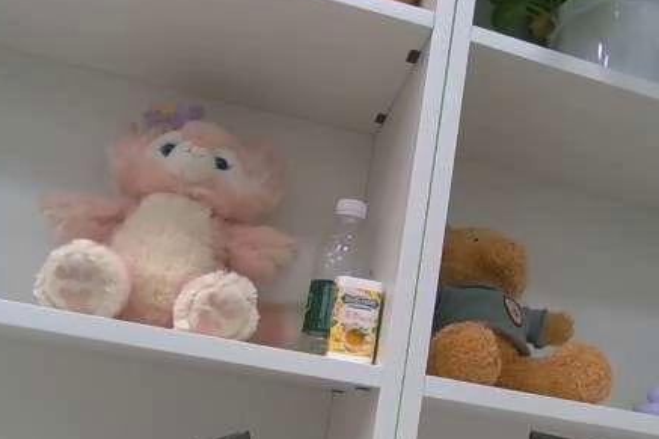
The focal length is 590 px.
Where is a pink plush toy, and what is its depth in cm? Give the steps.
Position in the image: (169, 254)
Edge pixels: (50, 200), (293, 242)
Span in pixels = sqrt((293 - 50)**2 + (242 - 200)**2) = 247 px
Actual span ~ 23.7 cm
Depth = focal length * actual span / span in pixels = 590 * 23.7 / 247 = 56.6 cm
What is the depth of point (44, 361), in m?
0.661
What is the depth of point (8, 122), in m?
0.687
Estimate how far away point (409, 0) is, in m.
0.634
